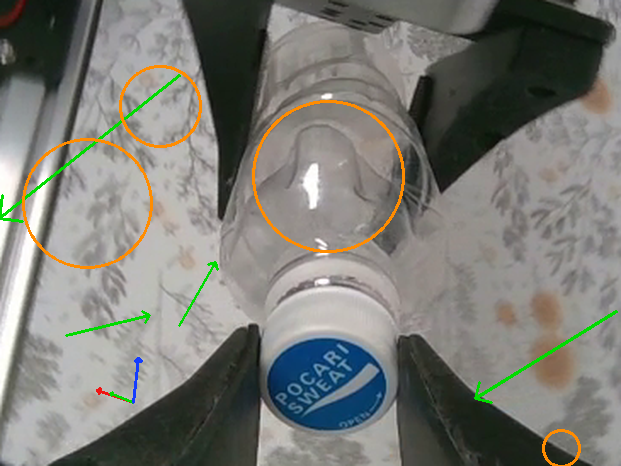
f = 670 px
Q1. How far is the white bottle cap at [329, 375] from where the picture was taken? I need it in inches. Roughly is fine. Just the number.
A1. 5

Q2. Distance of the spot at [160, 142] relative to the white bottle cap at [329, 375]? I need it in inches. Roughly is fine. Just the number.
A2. 15

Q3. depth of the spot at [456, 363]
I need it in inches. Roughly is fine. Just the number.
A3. 19

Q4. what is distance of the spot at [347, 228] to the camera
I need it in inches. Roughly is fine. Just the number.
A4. 7

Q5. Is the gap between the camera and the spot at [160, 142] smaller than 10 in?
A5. No.

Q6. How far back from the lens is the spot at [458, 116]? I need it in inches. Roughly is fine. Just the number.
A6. 7

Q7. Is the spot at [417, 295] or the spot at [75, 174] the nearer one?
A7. spot at [417, 295]

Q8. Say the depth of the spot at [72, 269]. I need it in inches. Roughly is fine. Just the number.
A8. 17

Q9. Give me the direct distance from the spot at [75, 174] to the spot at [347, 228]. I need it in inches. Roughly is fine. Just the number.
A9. 13

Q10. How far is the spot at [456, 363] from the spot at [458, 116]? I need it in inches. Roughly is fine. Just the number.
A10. 13

